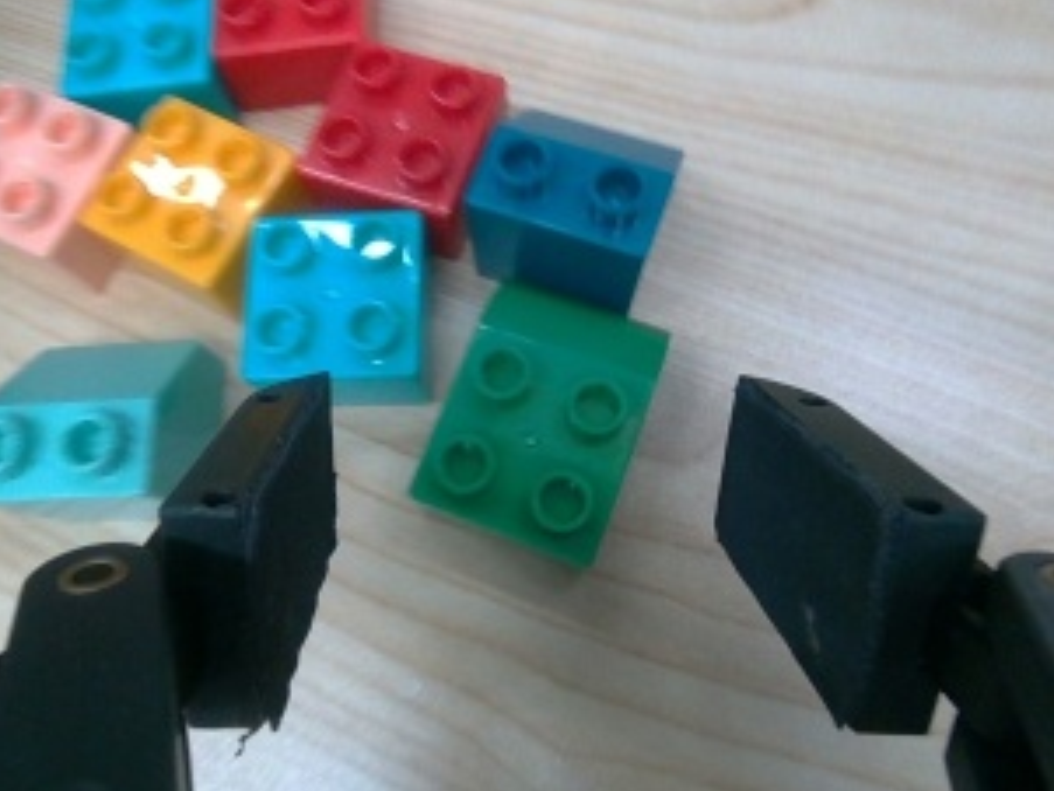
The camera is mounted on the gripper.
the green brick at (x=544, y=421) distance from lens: 13 cm.
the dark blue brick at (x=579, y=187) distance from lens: 13 cm.
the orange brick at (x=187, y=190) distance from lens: 14 cm.
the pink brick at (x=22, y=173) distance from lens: 15 cm.
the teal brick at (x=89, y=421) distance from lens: 12 cm.
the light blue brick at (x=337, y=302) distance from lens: 14 cm.
